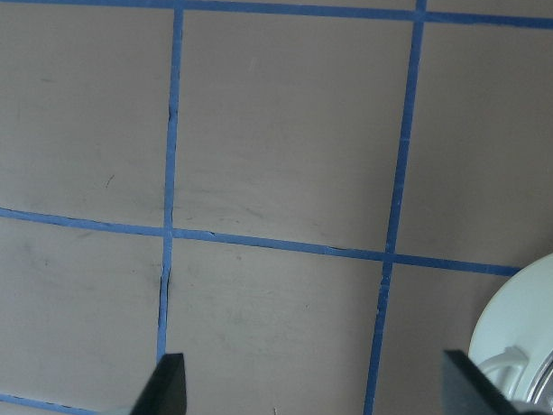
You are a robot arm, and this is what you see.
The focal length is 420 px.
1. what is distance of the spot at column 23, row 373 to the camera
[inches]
About 20.3 in
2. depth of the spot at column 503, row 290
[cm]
About 38.9 cm
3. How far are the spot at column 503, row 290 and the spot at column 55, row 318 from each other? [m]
About 0.493 m
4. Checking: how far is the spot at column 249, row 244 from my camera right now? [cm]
About 45.3 cm
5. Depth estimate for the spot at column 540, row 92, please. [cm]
About 39.4 cm
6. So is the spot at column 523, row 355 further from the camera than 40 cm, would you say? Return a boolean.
False
